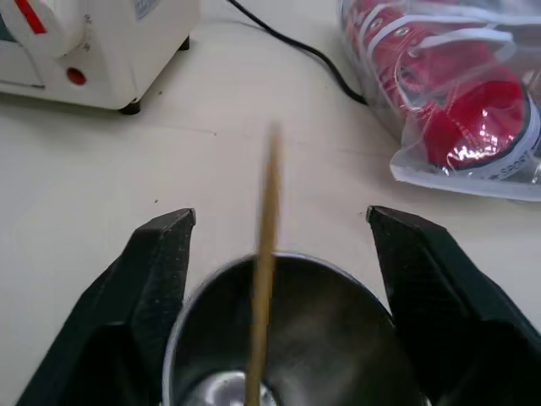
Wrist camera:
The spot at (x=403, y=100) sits 0.233 m from the camera.
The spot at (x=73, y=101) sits 0.237 m from the camera.
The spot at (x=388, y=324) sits 0.085 m from the camera.
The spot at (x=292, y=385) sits 0.109 m from the camera.
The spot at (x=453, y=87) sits 0.226 m from the camera.
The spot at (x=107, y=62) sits 0.213 m from the camera.
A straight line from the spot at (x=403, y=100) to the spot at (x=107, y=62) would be 0.200 m long.
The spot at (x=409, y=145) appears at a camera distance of 0.219 m.
